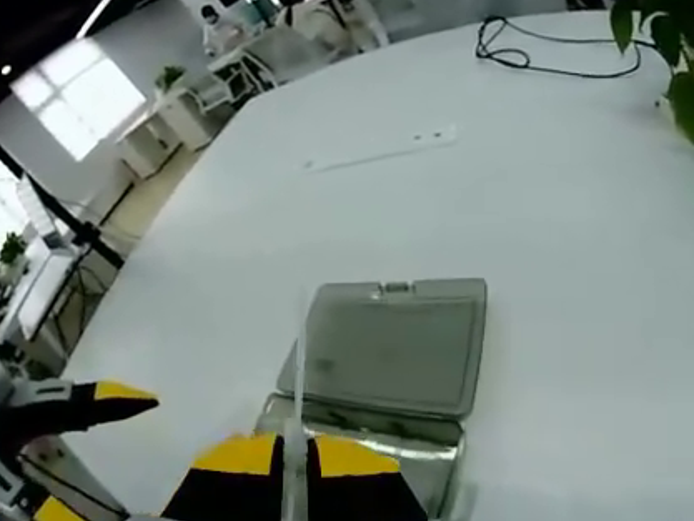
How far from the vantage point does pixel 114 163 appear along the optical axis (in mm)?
4232

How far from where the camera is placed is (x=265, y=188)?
619 mm

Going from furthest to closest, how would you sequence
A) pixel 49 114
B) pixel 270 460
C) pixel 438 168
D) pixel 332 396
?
pixel 49 114 > pixel 438 168 > pixel 332 396 > pixel 270 460

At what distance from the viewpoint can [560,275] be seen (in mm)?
276

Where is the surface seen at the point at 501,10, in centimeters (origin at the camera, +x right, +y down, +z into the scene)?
(52.0, -78.2, 82.5)

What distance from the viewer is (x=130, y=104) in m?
4.373

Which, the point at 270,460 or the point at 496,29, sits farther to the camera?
the point at 496,29

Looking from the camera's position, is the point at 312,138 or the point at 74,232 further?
the point at 74,232

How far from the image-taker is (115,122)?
13.760 feet

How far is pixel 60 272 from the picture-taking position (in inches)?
25.67

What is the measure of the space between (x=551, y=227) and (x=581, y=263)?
0.054 m

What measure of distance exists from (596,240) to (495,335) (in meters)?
0.143

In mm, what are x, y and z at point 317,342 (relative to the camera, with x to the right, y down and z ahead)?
(-27, 74, 314)

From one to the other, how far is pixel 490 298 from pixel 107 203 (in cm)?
533.7

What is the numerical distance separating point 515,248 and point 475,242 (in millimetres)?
44

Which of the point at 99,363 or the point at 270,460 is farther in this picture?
the point at 99,363

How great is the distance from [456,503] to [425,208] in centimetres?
31.4

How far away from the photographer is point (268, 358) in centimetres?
36.0

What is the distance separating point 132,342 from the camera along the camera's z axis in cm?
50.2

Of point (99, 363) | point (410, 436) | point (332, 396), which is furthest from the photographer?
point (99, 363)

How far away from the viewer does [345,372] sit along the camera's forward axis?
282 mm

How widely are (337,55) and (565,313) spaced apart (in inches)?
82.97

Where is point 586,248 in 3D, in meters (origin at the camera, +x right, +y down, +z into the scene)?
(0.229, -0.014, 0.278)
